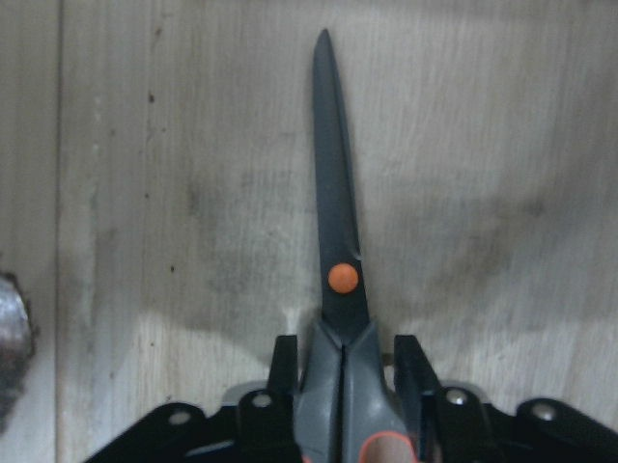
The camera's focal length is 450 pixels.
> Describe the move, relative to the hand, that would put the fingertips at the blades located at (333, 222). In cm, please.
Estimate: 0.5 cm left, 6.2 cm up and 1.1 cm back.
